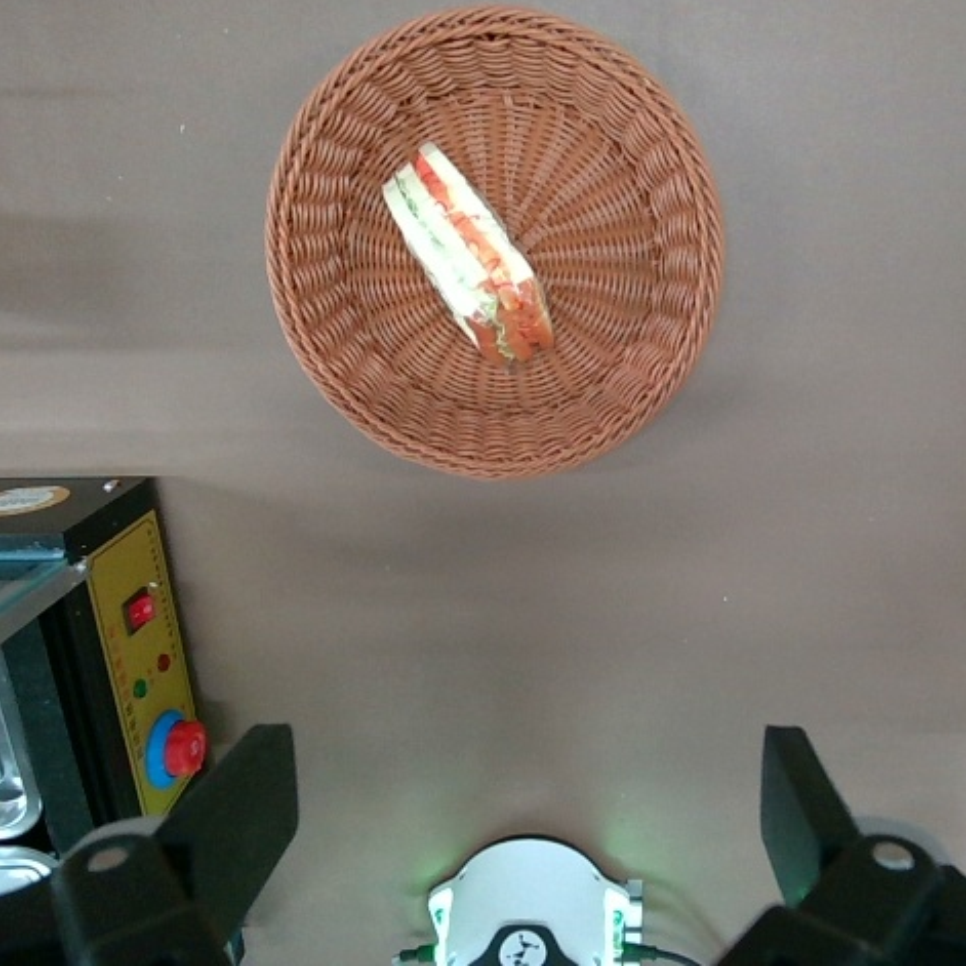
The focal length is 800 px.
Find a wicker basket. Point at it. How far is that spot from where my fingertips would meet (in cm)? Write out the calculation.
Where the fingertips would meet: pixel (535, 739), depth ≈ 16.3 cm
Wicker basket: pixel (577, 146), depth ≈ 53.4 cm
Forward = object depth - fingertip depth = 53.4 - 16.3 = 37.1 cm
Right of the fingertips ≈ 0.1 cm
Down from the fingertips ≈ -28.0 cm
Straight-line distance = sqrt(forward^2 + right^2 + down^2) = sqrt(37.1^2 + 0.1^2 + (-28.0)^2) = 46.5 cm
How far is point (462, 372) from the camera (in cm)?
57.9
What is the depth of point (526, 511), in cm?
62.9
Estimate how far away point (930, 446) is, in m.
0.618
